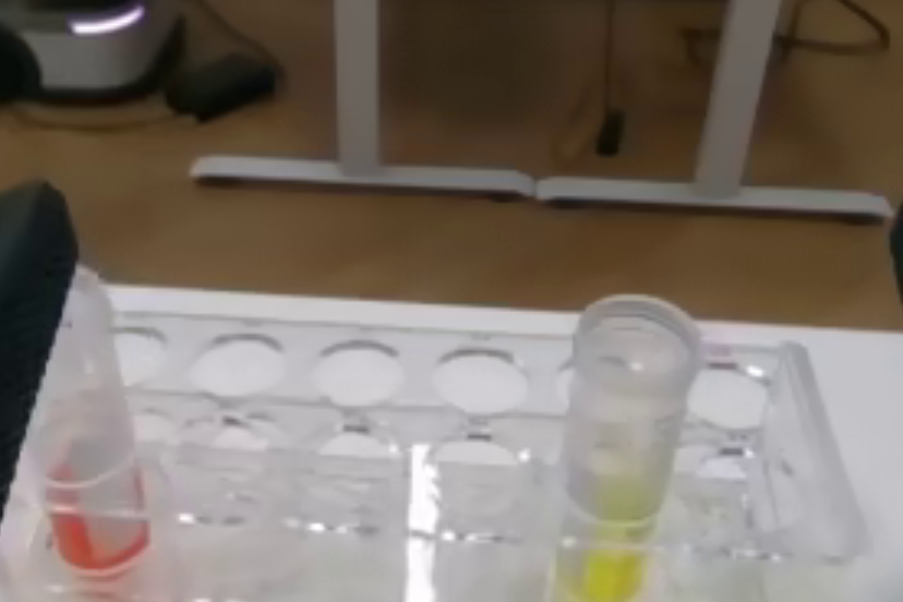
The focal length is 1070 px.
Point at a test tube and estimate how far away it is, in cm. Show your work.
Pixel: (633, 341)
Edges: (568, 442), (672, 469)
Apparent span = √((672 − 568)² + (469 − 442)²) = 107 px
Physical span ≈ 2.7 cm
Distance = focal length × physical span / apparent span = 1070 × 2.7 / 107 = 27.0 cm
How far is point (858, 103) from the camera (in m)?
2.113
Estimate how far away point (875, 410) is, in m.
0.408
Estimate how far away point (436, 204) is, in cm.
180.5
